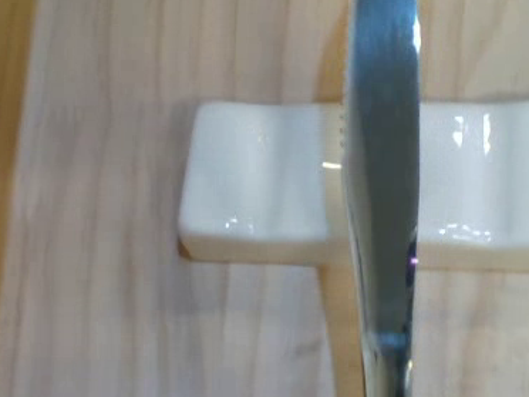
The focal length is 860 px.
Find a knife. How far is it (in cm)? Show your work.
Pixel: (381, 184)
Endpoints: (345, 192), (418, 193)
Span in the image = sqrt((418 - 345)^2 + (193 - 192)^2) = 73 px
Physical span ≈ 1.4 cm
Depth = focal length * physical span / span in the image = 860 * 1.4 / 73 = 16.5 cm
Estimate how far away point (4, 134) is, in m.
0.28
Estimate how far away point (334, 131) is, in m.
0.24
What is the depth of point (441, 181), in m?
0.24
